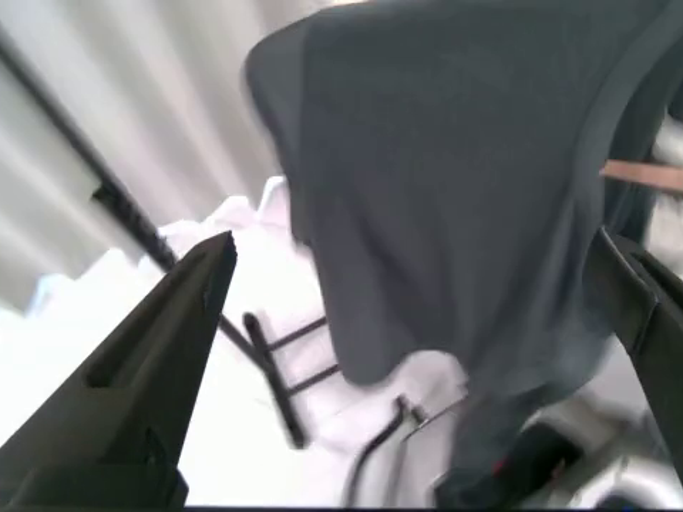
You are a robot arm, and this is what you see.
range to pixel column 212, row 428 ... 1198 millimetres
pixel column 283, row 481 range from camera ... 1096 millimetres
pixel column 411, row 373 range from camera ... 1172 millimetres
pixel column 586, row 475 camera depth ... 440 millimetres
